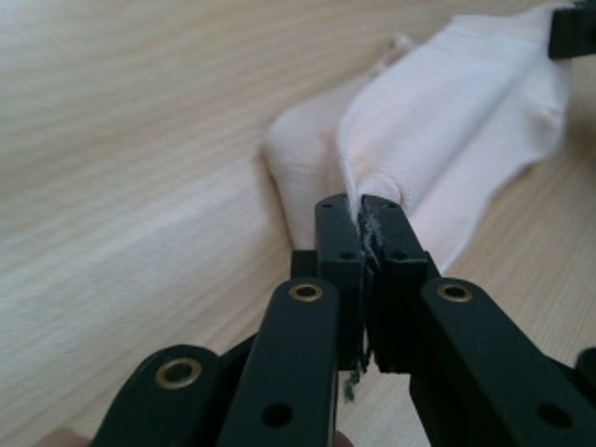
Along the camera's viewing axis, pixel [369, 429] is 0.123 m out.
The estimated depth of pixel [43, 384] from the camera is 0.097 m.
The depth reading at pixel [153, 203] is 0.128 m.
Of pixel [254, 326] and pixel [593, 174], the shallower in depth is pixel [254, 326].
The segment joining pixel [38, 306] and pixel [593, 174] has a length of 0.301 m.
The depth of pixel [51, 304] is 0.105 m.
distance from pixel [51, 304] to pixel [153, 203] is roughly 0.039 m
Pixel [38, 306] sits 0.104 m from the camera.
